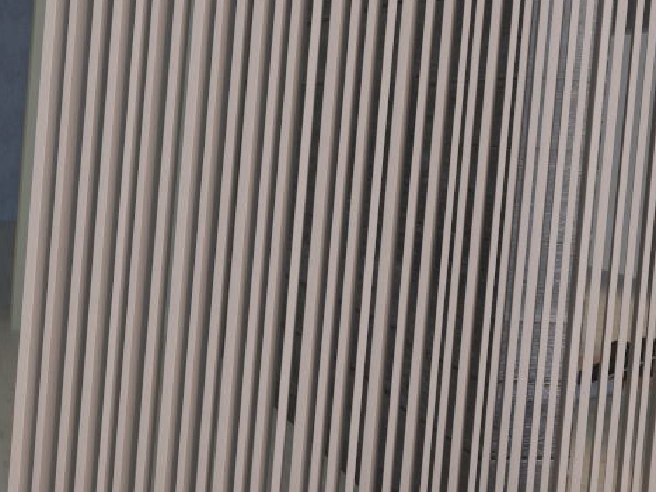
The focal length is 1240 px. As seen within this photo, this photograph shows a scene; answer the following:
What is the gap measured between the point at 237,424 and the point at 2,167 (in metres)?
8.76

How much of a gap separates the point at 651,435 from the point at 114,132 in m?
1.05

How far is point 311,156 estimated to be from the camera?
3.96 metres

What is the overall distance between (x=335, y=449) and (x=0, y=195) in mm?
8802

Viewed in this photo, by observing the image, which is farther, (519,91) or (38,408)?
(519,91)

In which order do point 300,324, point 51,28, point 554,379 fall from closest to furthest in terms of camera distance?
point 51,28 → point 554,379 → point 300,324

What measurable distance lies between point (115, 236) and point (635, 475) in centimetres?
97

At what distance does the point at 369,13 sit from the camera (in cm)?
189

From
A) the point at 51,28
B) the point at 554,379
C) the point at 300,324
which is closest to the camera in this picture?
the point at 51,28

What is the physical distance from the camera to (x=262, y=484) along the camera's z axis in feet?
6.39

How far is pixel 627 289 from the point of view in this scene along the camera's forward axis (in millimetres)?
2070

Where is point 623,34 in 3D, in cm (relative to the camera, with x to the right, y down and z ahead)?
(49, -35, 202)

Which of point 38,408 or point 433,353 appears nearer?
point 38,408

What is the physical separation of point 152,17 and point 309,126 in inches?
11.1

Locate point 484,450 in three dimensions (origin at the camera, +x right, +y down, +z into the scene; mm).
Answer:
(255, 332, 2027)

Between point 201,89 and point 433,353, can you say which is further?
point 433,353

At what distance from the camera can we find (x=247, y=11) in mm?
1856

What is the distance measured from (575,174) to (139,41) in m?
0.74

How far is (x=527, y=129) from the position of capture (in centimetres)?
201

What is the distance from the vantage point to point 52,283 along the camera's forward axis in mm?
1799

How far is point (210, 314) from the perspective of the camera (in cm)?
187

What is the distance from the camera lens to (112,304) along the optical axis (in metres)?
1.83

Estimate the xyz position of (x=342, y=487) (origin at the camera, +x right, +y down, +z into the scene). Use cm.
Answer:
(4, 64, 332)
